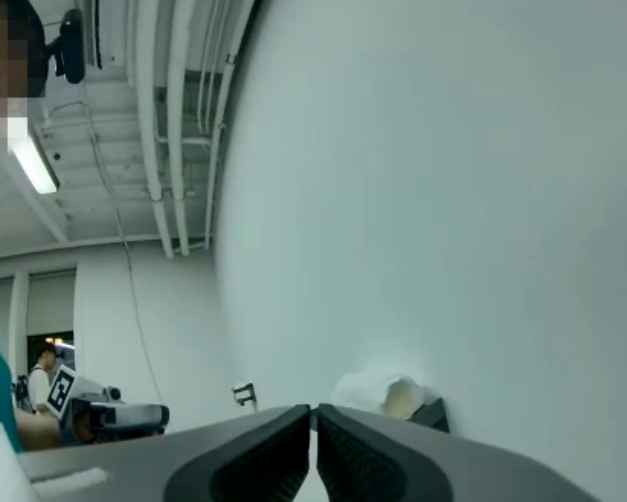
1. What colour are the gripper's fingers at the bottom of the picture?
The gripper's fingers are black.
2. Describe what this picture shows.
A gripper points towards a large plain wall in a room with overhead pipes and a bright light, with a crumpled white item near the bottom and people at the left.
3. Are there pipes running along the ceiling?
Yes, there are.
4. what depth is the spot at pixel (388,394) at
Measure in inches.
7.5 inches
